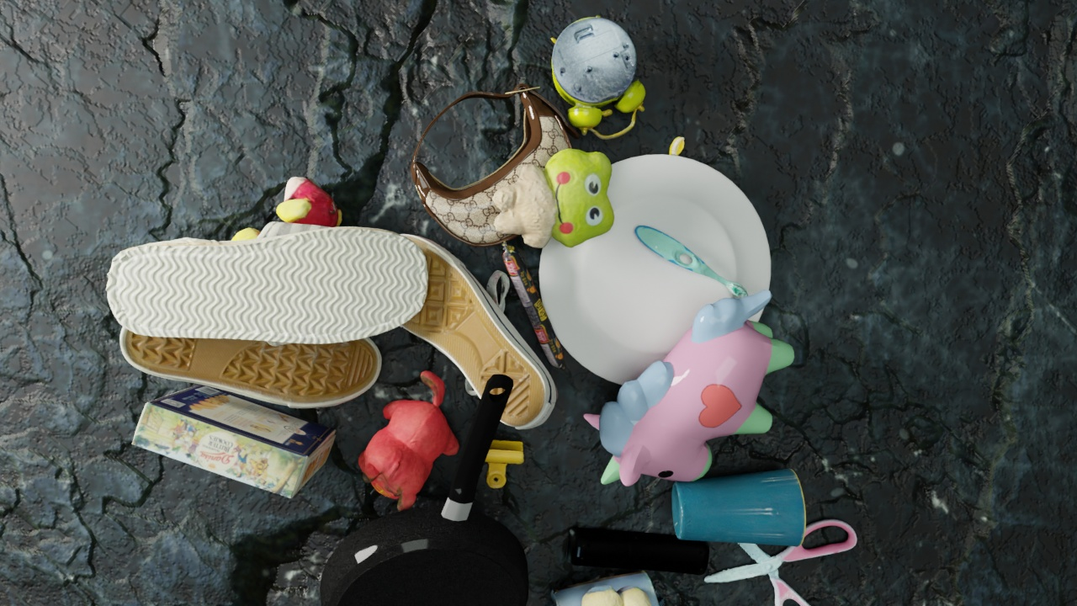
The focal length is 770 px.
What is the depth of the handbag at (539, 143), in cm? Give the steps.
Opposite edges: (530, 87), (443, 228)
Real size parallel to the image plane ≈ 16.1 cm
Size in pixels = sqrt((530 - 443)^2 + (228 - 87)^2) = 166 px
Distance = focal length * real size / size in pixels = 770 * 16.1 / 166 = 74.7 cm
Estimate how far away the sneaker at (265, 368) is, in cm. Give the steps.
Opposite edges: (124, 357), (380, 368)
Real size parallel to the image plane ≈ 25.1 cm
Size in pixels = sqrt((380 - 124)^2 + (368 - 357)^2) = 256 px
Distance = focal length * real size / size in pixels = 770 * 25.1 / 256 = 75.5 cm
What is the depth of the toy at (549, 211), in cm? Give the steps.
Opposite edges: (492, 199), (610, 200)
Real size parallel to the image plane ≈ 10.9 cm
Size in pixels = sqrt((610 - 492)^2 + (200 - 199)^2) = 118 px
Distance = focal length * real size / size in pixels = 770 * 10.9 / 118 = 71.1 cm
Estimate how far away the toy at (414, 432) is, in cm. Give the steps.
Opposite edges: (443, 381), (364, 476)
Real size parallel to the image plane ≈ 12.1 cm
Size in pixels = sqrt((443 - 364)^2 + (476 - 381)^2) = 124 px
Distance = focal length * real size / size in pixels = 770 * 12.1 / 124 = 75.1 cm
